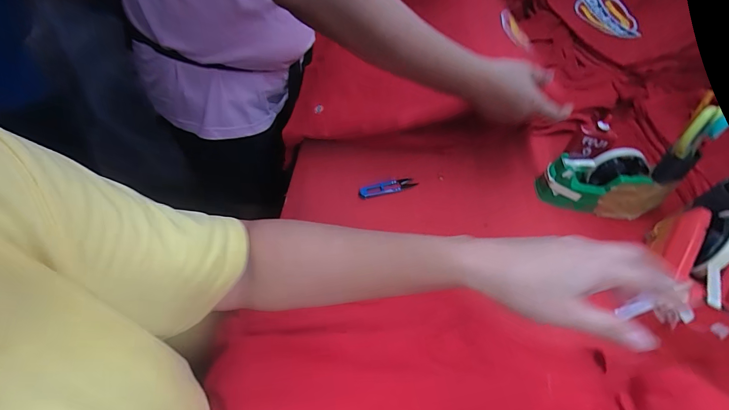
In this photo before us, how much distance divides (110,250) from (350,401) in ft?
0.908

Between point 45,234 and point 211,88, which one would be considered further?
point 211,88

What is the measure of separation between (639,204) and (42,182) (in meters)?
0.710

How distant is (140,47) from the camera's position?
592mm

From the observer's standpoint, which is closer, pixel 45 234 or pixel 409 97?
pixel 45 234

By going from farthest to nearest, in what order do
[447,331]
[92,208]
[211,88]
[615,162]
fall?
[211,88] → [615,162] → [447,331] → [92,208]

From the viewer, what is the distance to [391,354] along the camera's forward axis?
381mm

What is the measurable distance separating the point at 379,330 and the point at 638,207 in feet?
1.565

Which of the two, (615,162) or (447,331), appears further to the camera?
(615,162)

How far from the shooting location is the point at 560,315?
0.230 m

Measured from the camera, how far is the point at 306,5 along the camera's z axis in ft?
1.716

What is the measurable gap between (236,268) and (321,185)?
0.402 m

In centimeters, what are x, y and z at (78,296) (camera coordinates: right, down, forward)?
(-14.1, 4.5, 16.8)

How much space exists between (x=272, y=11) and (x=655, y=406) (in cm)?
64.0

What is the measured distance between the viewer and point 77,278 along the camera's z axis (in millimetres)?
171

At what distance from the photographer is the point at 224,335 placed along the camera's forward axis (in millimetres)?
386

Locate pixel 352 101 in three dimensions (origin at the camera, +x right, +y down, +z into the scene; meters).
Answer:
(-0.020, -0.182, 0.602)

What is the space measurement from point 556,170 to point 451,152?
171mm

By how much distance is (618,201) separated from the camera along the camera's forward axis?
0.549m

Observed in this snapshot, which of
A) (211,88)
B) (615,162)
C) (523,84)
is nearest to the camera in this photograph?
(523,84)

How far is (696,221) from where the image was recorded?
462 millimetres

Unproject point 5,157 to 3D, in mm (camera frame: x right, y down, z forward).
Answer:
(-167, -22, 160)

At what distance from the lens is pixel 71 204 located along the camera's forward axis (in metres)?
0.180
